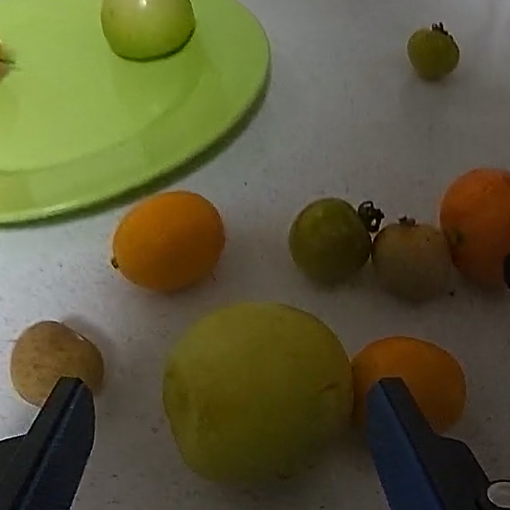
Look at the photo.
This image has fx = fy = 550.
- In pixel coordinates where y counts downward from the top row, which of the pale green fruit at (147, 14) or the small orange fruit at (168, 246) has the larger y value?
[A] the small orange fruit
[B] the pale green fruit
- A
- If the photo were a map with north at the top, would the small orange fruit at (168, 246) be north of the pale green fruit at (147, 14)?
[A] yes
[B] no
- B
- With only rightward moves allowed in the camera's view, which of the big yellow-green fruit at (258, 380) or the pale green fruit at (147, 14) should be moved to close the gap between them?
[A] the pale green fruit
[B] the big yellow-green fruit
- A
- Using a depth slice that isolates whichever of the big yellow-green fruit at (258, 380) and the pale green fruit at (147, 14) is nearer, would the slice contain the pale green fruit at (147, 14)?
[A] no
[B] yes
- A
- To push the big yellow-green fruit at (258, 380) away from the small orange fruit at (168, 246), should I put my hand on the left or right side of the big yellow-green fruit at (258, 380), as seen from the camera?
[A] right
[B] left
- B
